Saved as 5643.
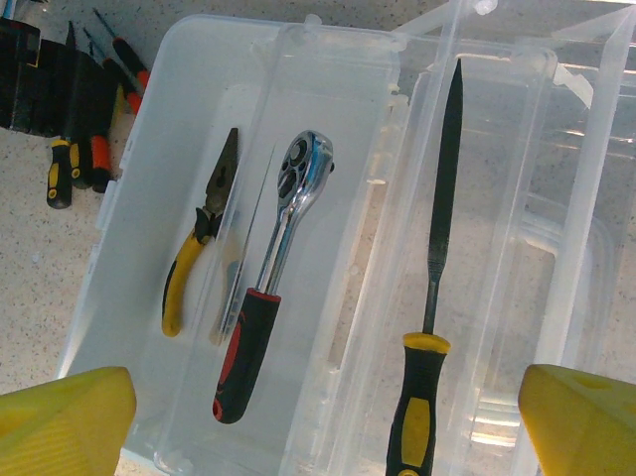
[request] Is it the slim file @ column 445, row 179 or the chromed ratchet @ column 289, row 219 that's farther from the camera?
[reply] That would be the chromed ratchet.
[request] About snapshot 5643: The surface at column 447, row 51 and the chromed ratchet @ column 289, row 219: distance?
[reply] About 100 mm.
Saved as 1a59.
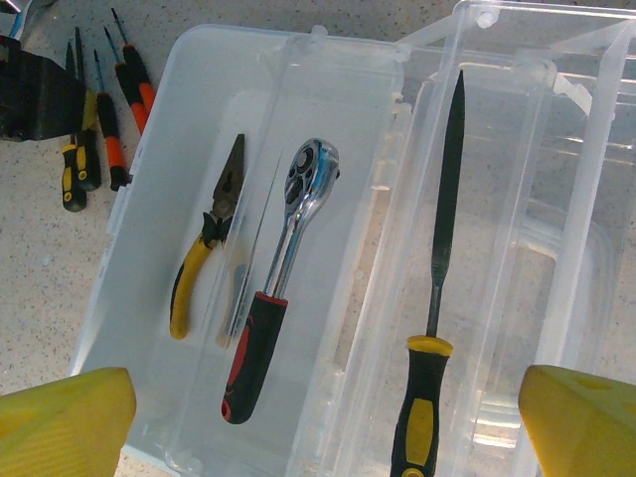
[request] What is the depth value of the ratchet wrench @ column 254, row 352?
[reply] The camera is 193 mm from the ratchet wrench @ column 254, row 352.
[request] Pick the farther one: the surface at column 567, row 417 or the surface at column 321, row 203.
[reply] The surface at column 321, row 203, by depth.
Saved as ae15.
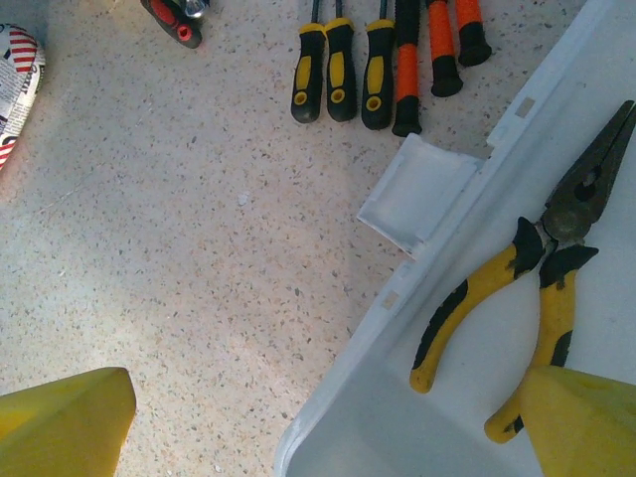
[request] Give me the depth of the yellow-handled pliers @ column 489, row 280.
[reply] Estimated at 181 mm.
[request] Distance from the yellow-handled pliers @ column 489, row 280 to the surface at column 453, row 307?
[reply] Around 21 mm, point to point.
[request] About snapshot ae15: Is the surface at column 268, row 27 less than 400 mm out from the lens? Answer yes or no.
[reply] Yes
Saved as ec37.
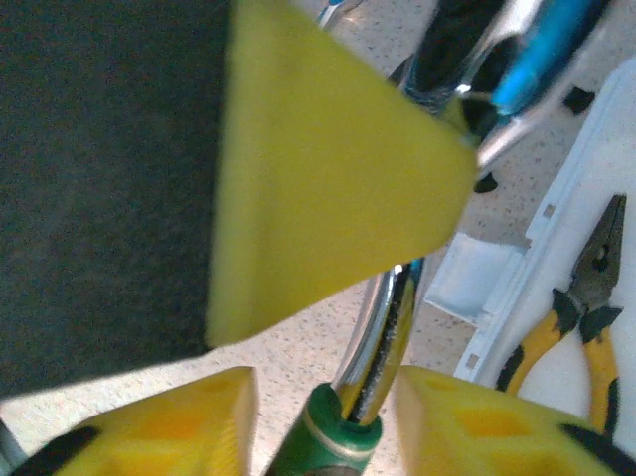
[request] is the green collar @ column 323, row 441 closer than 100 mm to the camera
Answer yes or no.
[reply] Yes
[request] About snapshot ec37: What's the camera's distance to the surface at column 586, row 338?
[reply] 213 mm, roughly.
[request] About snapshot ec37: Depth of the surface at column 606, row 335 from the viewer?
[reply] 209 mm from the camera.
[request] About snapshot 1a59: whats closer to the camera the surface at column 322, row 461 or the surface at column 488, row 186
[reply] The surface at column 322, row 461, it seems.
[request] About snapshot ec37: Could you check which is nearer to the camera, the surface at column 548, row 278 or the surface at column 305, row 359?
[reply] The surface at column 548, row 278 is closest.
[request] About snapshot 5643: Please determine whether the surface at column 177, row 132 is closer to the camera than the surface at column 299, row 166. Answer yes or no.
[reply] No
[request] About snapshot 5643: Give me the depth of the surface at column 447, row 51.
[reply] 153 mm.
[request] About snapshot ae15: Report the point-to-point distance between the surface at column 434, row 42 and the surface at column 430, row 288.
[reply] roughly 130 mm
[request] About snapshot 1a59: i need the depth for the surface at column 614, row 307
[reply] Somewhere near 237 mm.
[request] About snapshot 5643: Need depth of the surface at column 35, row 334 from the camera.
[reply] 325 mm.
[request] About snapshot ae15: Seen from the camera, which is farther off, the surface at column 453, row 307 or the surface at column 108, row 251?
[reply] Probably the surface at column 108, row 251.
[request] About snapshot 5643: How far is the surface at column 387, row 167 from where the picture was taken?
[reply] I'd say 210 mm.
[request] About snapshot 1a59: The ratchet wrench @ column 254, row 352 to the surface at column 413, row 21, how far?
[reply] It comes to 268 mm.
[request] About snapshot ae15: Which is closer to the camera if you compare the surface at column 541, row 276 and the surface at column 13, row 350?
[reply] The surface at column 541, row 276, it seems.
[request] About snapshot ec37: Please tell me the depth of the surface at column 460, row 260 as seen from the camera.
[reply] The camera is 232 mm from the surface at column 460, row 260.
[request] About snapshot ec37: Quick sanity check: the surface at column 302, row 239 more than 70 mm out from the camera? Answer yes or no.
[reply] No
